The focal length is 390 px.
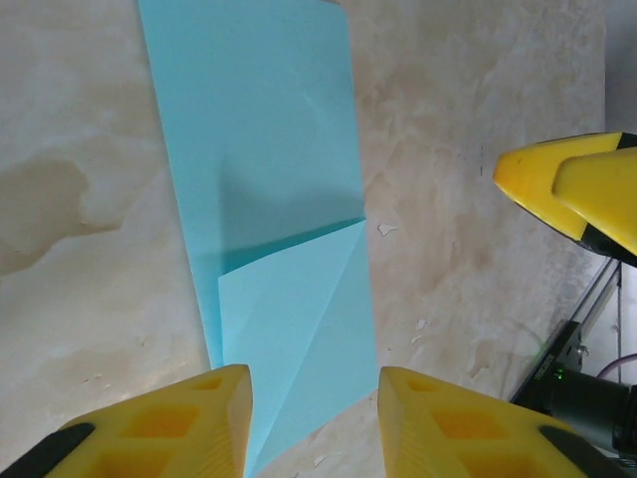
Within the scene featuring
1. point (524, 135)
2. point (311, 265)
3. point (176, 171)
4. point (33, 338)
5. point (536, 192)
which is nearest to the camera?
point (33, 338)

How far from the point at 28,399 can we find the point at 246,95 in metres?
0.125

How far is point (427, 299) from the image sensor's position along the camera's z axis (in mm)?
250

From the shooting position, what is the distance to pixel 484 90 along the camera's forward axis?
276mm

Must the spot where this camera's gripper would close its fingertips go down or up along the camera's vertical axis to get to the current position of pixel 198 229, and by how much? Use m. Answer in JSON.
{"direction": "up", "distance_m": 0.039}

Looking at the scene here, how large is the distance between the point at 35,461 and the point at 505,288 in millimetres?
338

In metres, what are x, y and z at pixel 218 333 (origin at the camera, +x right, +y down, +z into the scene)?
(-0.037, 0.036, 0.154)

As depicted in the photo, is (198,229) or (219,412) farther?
(198,229)

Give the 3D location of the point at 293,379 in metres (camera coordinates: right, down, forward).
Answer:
(-0.009, 0.064, 0.181)

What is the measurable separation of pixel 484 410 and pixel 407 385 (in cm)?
1.5

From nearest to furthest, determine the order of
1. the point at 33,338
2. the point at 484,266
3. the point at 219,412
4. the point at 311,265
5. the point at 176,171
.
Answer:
1. the point at 219,412
2. the point at 33,338
3. the point at 176,171
4. the point at 311,265
5. the point at 484,266

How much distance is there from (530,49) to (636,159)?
0.808 ft

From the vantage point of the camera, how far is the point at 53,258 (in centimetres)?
11.5

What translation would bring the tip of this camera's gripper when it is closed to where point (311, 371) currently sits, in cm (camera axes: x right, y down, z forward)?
(-0.1, 2.8, 9.5)

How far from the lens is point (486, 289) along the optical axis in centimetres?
30.4

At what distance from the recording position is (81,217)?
0.119m

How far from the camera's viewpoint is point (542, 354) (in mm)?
403

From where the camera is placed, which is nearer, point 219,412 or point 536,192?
point 219,412

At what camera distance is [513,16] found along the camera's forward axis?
11.62 inches

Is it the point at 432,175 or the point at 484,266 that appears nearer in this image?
the point at 432,175

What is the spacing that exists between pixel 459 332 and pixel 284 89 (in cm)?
21.1

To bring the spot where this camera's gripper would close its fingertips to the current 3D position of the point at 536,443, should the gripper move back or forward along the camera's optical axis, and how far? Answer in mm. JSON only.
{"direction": "back", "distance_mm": 34}

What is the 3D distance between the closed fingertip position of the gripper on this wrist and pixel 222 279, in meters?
0.072

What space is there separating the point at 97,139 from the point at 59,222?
0.028m

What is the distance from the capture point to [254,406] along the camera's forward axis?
16.7 cm

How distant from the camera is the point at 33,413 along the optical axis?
0.115 meters

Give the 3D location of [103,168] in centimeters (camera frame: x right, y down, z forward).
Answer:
(-6.6, -2.3, 12.2)
